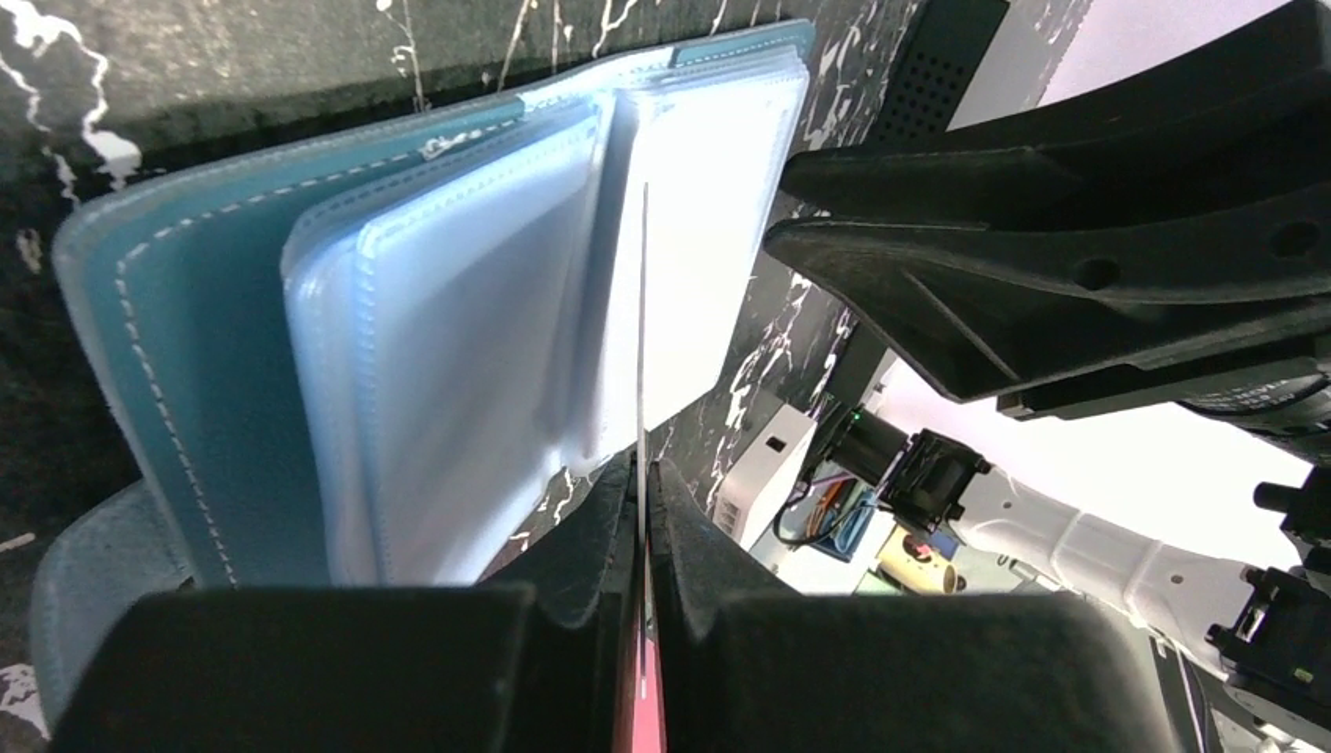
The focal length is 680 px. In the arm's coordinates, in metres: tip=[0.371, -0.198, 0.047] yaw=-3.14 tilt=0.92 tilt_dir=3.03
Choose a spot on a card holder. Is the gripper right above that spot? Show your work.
Card holder: pixel (173, 392)
Going straight down, the gripper lands at: (584, 423)
Error right in the picture ~ -0.055 m
Error up in the picture ~ 0.074 m
Picture right, in the arm's axes = (cos(yaw), sin(yaw)) = (cos(-3.14), sin(-3.14)) = (-1.000, -0.002)
Picture up, in the arm's axes = (-sin(yaw), cos(yaw)) = (0.002, -1.000)
Move = error right * picture right + error up * picture up = -0.055 * (-1.000, -0.002) + 0.074 * (0.002, -1.000) = (0.055, -0.074) m
Target = tip + move = (0.371, -0.198) + (0.055, -0.074) = (0.426, -0.272) m
Distance to move = sqrt(0.055**2 + (-0.074)**2) = 0.092 m
Lined up (within 0.02 m)? 0.092 >= 0.02, so no
